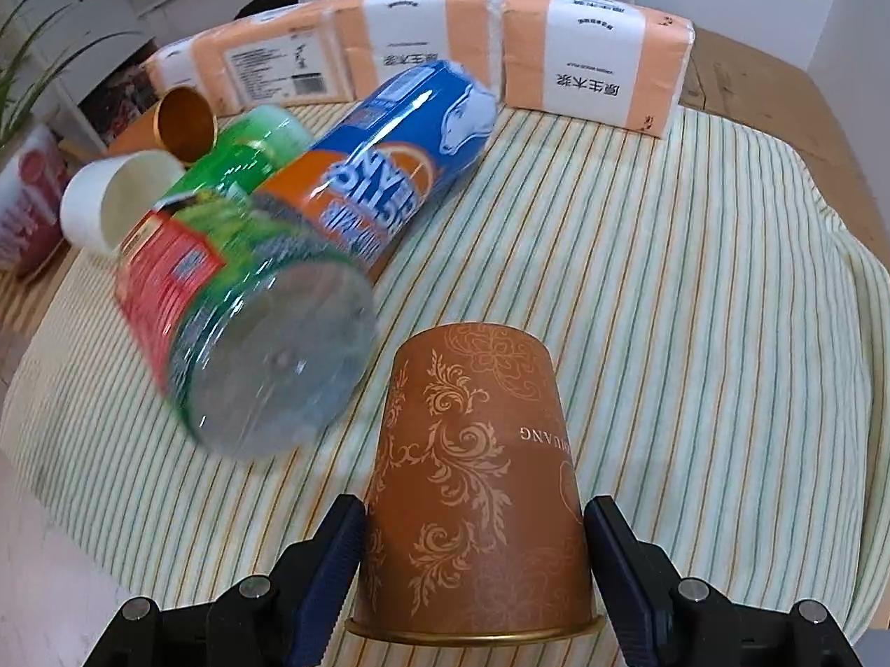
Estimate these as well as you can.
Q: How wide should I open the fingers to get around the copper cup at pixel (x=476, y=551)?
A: 53 mm.
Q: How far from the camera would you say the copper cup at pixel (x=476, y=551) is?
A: 88 mm.
